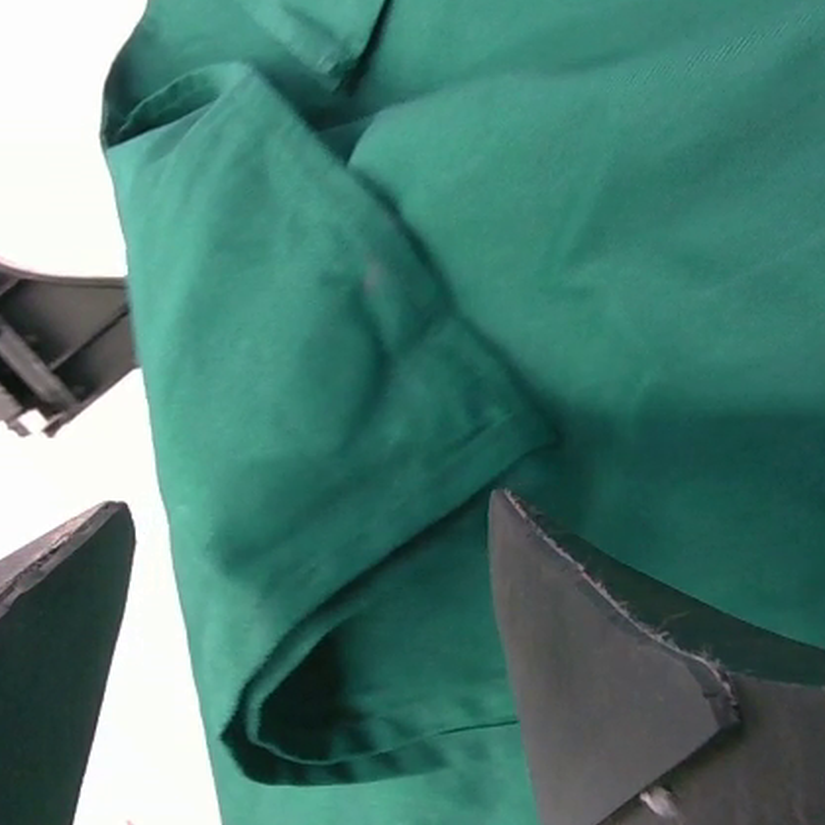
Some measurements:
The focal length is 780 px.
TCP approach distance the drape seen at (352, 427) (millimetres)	21
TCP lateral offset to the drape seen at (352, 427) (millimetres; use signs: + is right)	+7
